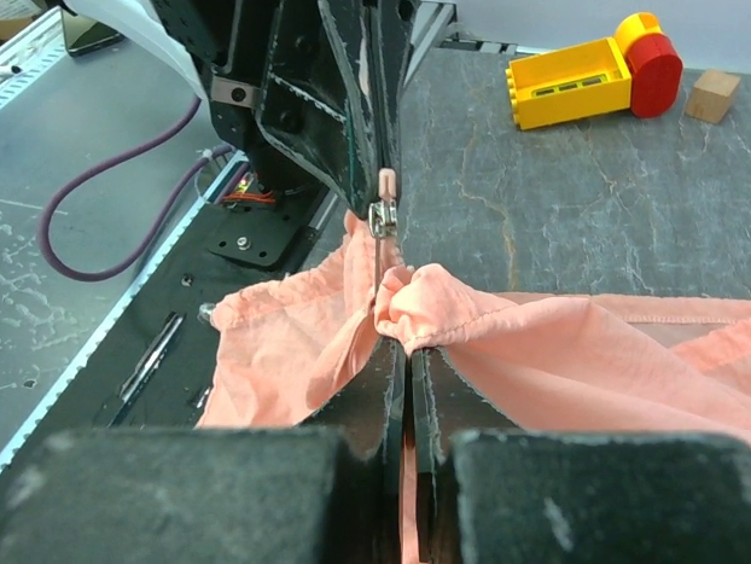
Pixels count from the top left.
1. The small tan block seen at 708,104 sideways from the fingers: how far? In cm, please. Roughly is fine. Spell it out.
Right: twenty-five centimetres
2. How far is it, along the gripper's heading, from the fingertips to the small tan block seen at 708,104? In cm, please. Roughly is fine. Spell it out.
Thirty-one centimetres
